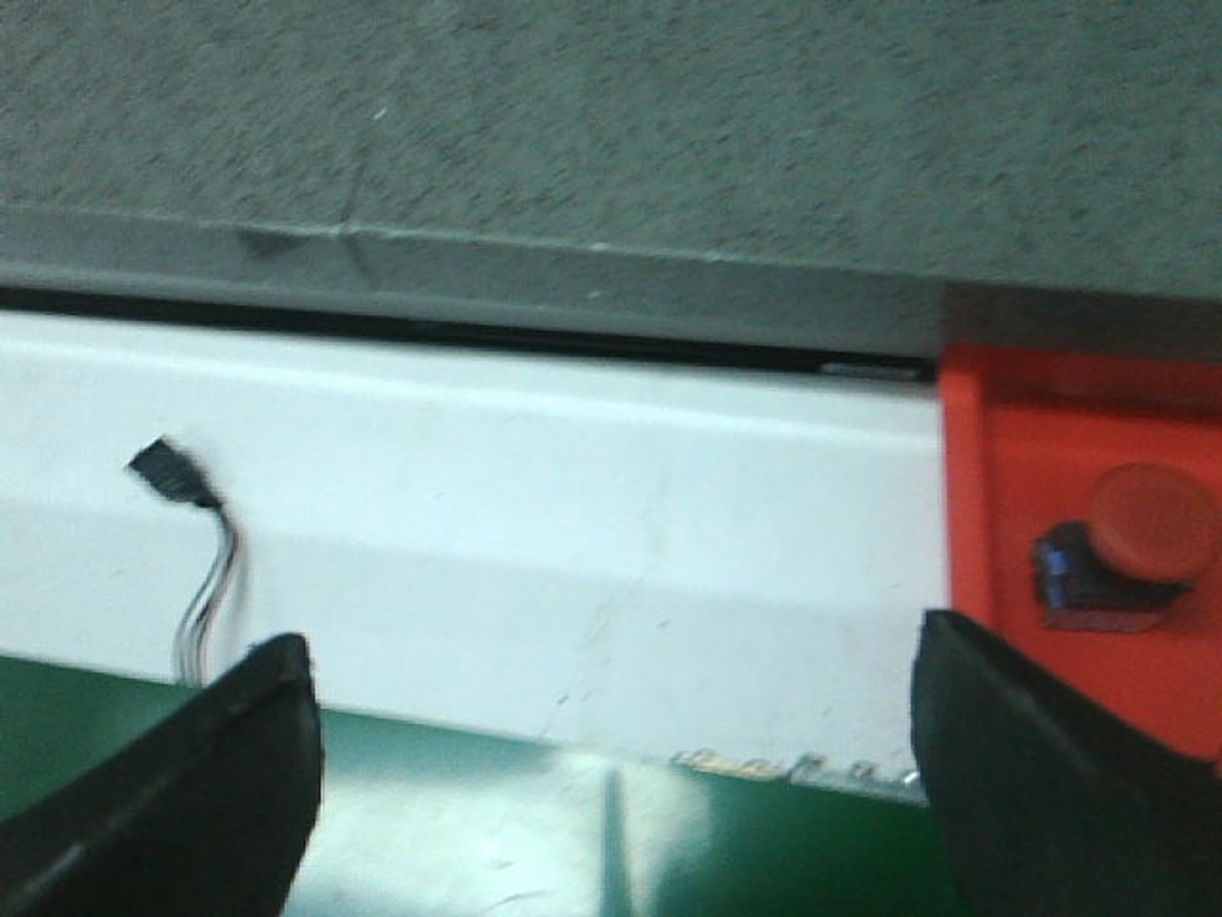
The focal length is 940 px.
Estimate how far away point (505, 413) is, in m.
0.410
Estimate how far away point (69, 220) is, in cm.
36.5
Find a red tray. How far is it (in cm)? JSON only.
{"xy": [1037, 421], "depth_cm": 37.8}
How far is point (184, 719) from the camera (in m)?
0.090
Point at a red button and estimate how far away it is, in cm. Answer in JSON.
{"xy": [1156, 520], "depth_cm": 28.1}
